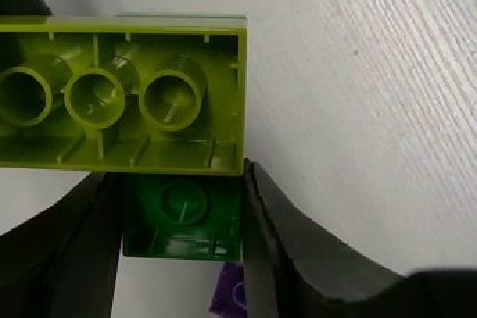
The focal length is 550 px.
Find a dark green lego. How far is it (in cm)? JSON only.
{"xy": [176, 215], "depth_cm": 14.1}
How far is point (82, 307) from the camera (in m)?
0.10
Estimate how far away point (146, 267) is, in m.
0.32
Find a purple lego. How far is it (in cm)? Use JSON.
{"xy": [229, 296], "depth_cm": 29.0}
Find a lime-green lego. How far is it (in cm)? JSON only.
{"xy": [118, 95], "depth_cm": 11.2}
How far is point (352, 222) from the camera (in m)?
0.29
